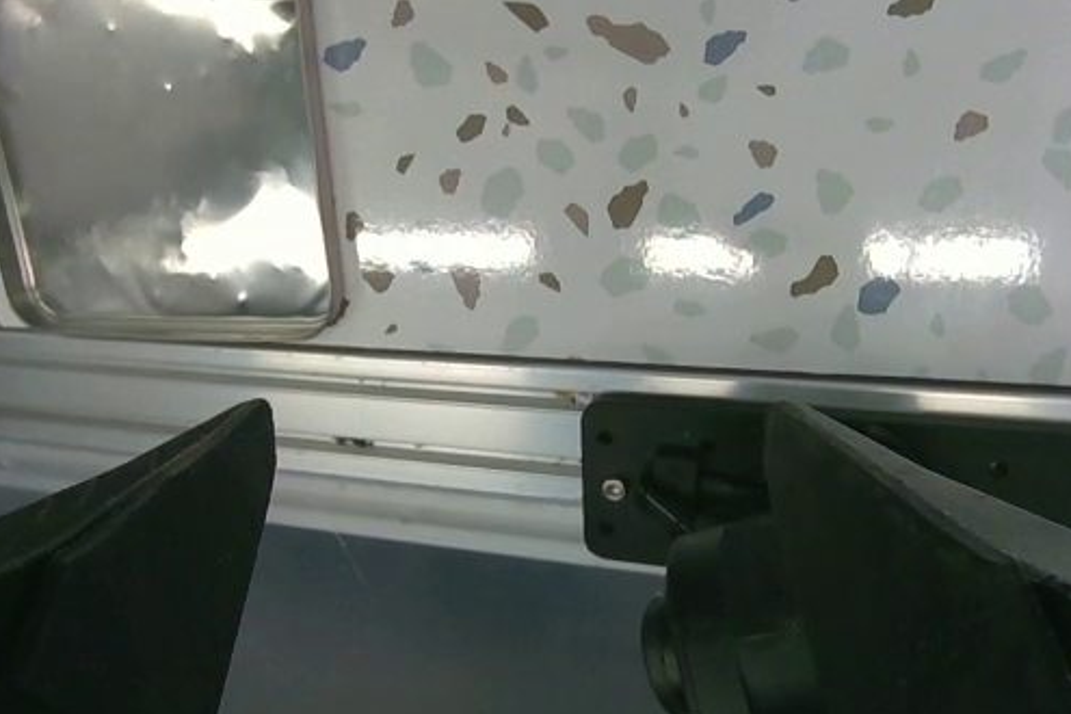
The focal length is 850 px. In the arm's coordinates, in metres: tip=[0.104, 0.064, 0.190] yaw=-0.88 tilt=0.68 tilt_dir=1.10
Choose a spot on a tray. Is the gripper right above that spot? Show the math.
Tray: pixel (130, 37)
Going straight down, the gripper lands at: (675, 247)
Error right in the picture ≈ -0.238 m
Error up in the picture ≈ 0.079 m
Picture right, in the arm's axes = (cos(yaw), sin(yaw)) = (cos(-0.88), sin(-0.88)) = (0.637, -0.771)
Picture up, in the arm's axes = (-sin(yaw), cos(yaw)) = (0.771, 0.637)
Move = error right * picture right + error up * picture up = -0.238 * (0.637, -0.771) + 0.079 * (0.771, 0.637) = (-0.091, 0.234) m
Target = tip + move = (0.104, 0.064) + (-0.091, 0.234) = (0.013, 0.298) m
Length of the move = sqrt((-0.091)^2 + 0.234^2) = 0.251 m
Lined up (within 0.02 m)? 0.251 >= 0.02, so no
